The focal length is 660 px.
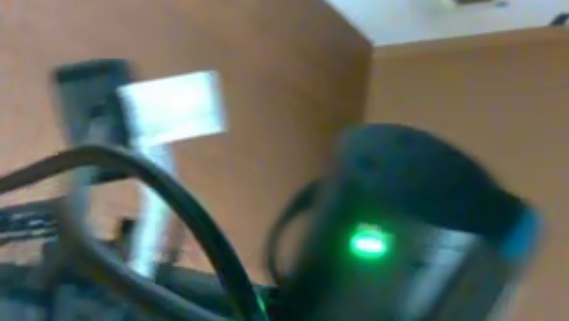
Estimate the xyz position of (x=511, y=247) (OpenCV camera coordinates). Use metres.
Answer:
(0.062, 0.024, 0.176)

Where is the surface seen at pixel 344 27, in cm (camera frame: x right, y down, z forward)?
(9.4, -20.8, 106.4)

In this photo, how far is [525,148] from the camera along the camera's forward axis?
95.7 cm

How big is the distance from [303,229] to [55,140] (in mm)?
469

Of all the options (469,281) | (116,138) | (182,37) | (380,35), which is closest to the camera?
(469,281)

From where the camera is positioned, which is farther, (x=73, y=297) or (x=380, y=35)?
(x=380, y=35)

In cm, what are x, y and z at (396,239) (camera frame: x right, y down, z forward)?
(3.0, 2.2, 17.8)

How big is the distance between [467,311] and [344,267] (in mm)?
37

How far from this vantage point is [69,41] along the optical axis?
0.629 metres

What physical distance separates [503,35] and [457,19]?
8.3cm

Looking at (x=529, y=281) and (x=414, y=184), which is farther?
(x=529, y=281)

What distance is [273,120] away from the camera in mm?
904

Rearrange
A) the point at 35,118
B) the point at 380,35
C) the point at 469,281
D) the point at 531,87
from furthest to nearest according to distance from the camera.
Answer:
the point at 380,35 > the point at 531,87 > the point at 35,118 > the point at 469,281

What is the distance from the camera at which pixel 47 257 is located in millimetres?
193

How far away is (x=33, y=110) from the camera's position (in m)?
0.594

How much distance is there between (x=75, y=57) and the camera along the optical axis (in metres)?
0.633

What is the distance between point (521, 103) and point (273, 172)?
387 millimetres

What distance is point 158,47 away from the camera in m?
0.726

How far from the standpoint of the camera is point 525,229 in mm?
184

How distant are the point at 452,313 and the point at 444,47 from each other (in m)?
0.950

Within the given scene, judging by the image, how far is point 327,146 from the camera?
1.025m

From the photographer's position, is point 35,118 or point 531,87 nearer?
point 35,118

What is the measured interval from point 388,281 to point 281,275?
40 millimetres
